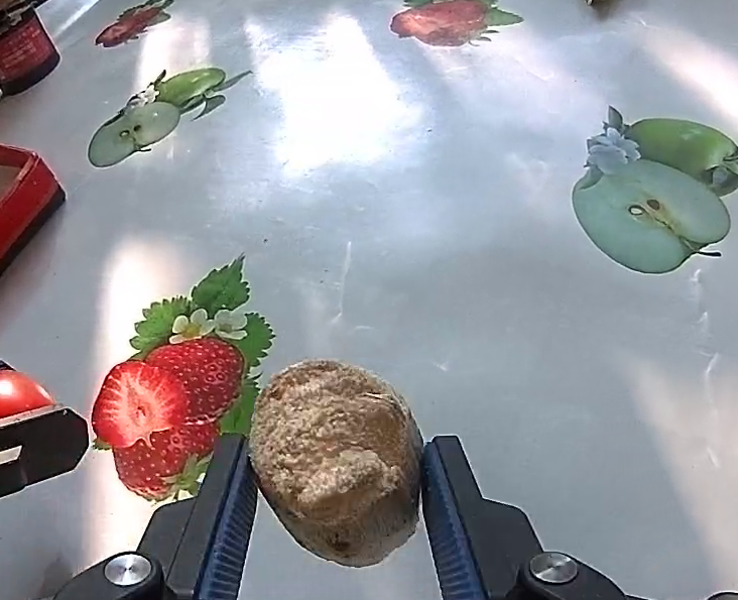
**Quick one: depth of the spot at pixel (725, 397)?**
The depth is 0.161 meters.

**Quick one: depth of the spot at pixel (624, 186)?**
The depth is 0.221 meters.

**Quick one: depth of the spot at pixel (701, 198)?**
The depth is 0.210 meters.

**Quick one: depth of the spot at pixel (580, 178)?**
The depth is 0.227 meters.

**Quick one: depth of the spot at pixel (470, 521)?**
The depth is 0.090 meters.

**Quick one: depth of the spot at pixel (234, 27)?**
The depth is 0.381 meters.

